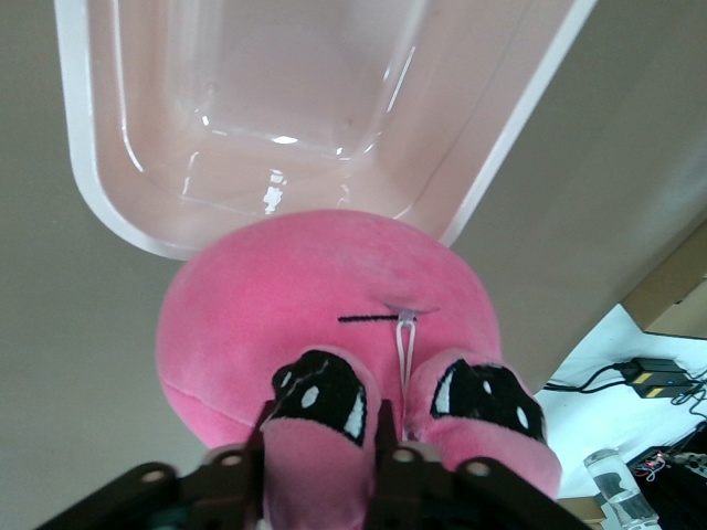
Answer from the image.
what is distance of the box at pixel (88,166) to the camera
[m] 0.217
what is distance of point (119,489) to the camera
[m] 0.103
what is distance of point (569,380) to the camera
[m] 0.771
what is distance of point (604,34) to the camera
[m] 0.367
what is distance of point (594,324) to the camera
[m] 0.664
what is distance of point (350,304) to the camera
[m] 0.192
